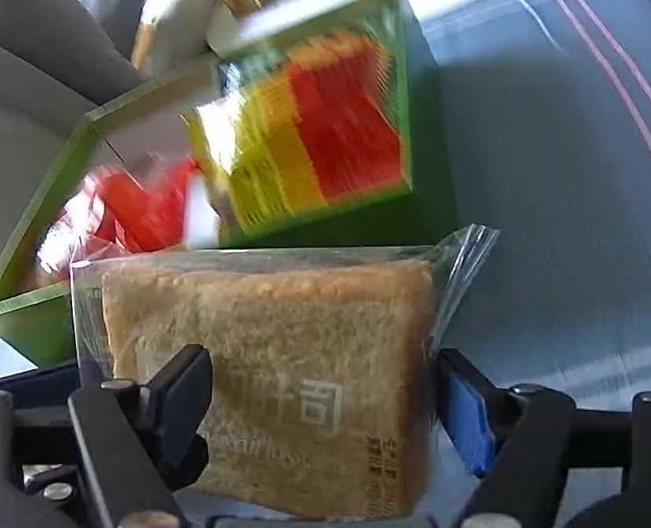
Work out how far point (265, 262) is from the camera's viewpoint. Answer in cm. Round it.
roughly 14 centimeters
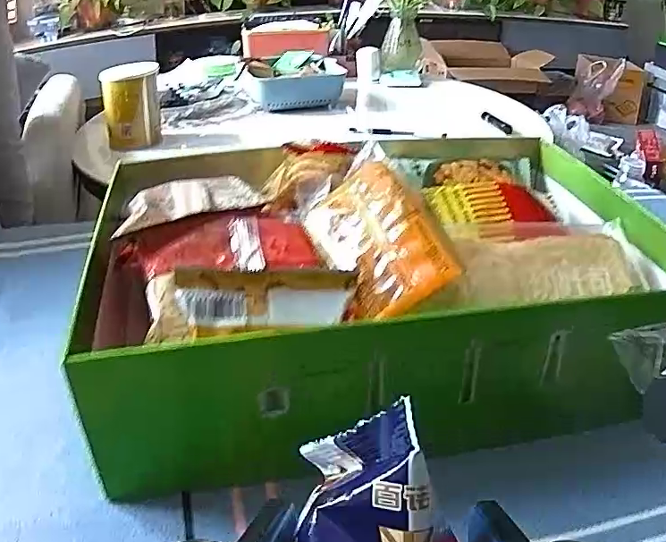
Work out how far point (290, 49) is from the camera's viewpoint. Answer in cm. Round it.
roughly 123 centimeters
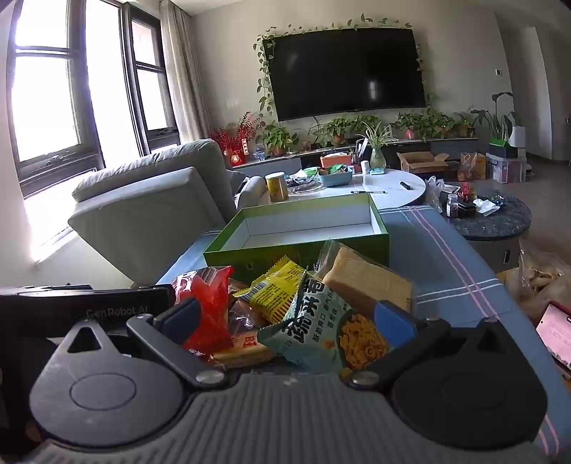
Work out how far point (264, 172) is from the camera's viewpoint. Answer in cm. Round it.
roughly 248 centimeters
